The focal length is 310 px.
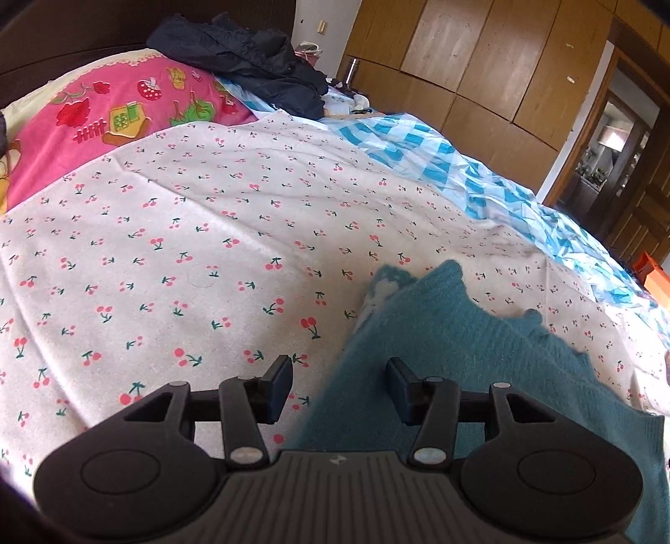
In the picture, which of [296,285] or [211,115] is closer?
[296,285]

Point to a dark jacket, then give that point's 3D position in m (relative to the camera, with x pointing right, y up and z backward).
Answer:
(247, 62), at (-0.183, 0.465, -0.493)

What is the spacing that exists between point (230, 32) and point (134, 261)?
541 mm

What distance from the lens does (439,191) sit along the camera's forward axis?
0.53 meters

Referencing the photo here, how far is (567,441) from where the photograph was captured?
0.05 meters

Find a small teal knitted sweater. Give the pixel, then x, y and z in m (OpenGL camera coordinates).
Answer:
(443, 347), at (0.072, -0.038, -0.201)

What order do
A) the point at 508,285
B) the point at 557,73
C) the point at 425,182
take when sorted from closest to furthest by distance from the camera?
the point at 508,285 < the point at 425,182 < the point at 557,73

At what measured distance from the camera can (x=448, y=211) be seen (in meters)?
0.49

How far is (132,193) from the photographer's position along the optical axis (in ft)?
0.88

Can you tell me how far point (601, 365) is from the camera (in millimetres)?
309

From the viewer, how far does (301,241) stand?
286 mm

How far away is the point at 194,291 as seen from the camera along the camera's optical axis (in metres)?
0.21

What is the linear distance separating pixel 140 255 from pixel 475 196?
655 millimetres

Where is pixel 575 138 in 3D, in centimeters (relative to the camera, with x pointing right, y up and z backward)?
(185.0, 118.6, -167.9)

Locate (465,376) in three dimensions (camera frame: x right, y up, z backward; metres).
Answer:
(0.086, -0.058, -0.192)

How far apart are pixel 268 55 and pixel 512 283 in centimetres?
75.3

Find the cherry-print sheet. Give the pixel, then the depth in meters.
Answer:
[209,234], 0.259 meters

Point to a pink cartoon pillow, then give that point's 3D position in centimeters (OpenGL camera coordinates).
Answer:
[122,112], at (-29.6, 24.5, -30.0)

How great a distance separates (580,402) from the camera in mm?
200

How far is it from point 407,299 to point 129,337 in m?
0.19

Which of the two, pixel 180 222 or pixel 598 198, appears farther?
pixel 598 198
